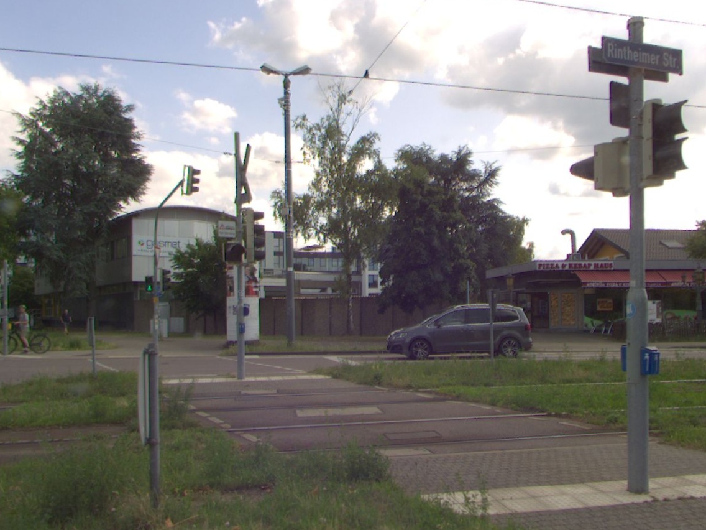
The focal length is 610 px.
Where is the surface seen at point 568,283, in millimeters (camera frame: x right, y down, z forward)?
(12444, 1048, 34494)

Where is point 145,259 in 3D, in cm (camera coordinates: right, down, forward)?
(-1591, -34, 4808)

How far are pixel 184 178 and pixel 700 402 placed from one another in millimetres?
15393

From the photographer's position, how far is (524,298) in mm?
36550

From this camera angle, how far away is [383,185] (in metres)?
32.6

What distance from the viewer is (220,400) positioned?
10.3 meters

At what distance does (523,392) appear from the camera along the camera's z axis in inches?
423

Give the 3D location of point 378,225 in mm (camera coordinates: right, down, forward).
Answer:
(1448, -2032, 33320)

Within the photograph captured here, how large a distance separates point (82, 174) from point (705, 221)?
42.1 meters

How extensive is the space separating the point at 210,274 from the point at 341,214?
31.0 ft

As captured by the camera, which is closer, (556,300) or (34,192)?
(556,300)

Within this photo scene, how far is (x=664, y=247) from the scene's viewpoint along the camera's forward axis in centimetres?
4221

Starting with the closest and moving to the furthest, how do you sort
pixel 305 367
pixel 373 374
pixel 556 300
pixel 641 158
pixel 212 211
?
pixel 641 158 < pixel 373 374 < pixel 305 367 < pixel 556 300 < pixel 212 211

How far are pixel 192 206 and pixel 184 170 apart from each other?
31.3 metres

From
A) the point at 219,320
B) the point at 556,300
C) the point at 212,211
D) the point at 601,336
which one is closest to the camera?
the point at 601,336

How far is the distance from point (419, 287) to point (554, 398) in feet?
64.9

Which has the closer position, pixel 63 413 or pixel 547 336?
pixel 63 413

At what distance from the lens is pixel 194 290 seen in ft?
128

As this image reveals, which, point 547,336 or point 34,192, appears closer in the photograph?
point 547,336

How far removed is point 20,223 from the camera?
148 ft

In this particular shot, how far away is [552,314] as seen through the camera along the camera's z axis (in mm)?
35361

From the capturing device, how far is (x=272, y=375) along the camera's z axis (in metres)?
13.9

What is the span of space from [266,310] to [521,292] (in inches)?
640
